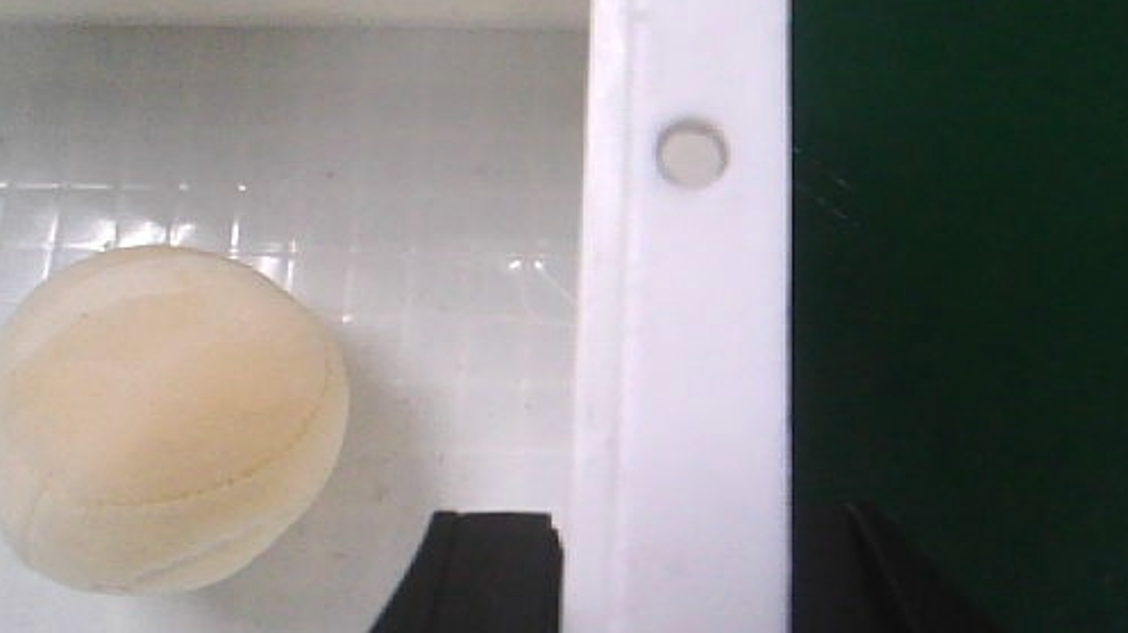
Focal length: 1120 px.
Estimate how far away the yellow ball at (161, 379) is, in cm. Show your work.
Actual span: about 8.2 cm
Edges: (161, 248), (161, 593)
Span in pixels = 593 - 248 = 345 px
Distance = focal length * actual span / span in pixels = 1120 * 8.2 / 345 = 26.6 cm
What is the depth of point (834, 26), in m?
0.37
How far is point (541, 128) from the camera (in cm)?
33.2
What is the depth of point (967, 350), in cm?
33.3
